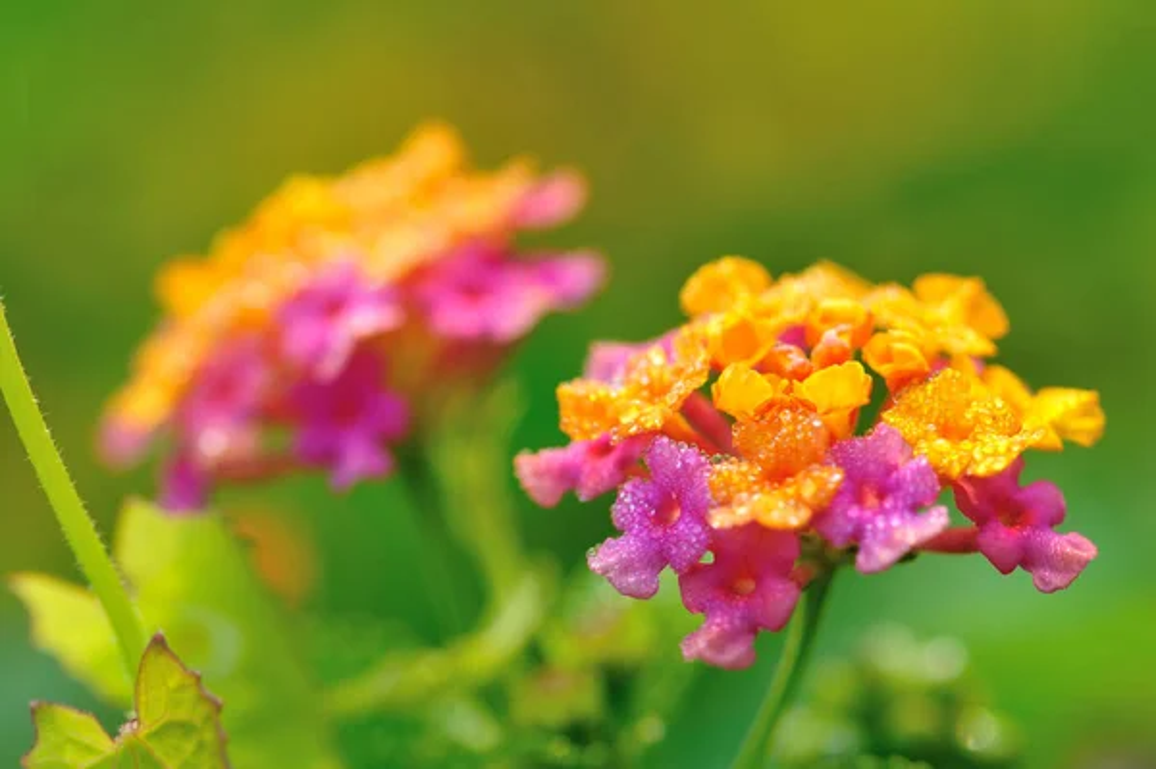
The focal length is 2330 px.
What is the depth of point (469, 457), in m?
0.179
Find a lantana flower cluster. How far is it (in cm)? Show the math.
Pixel: (810, 442)
Edges: (515, 465), (1099, 419)
Size in pixels = sqrt((1099 - 515)**2 + (465 - 419)**2) = 586 px
Actual size ~ 3.1 cm
Depth = focal length * actual size / size in pixels = 2330 * 3.1 / 586 = 12.3 cm
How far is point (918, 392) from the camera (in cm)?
12.4
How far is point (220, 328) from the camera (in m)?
0.164
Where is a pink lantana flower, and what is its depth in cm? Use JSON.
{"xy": [1024, 529], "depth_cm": 12.3}
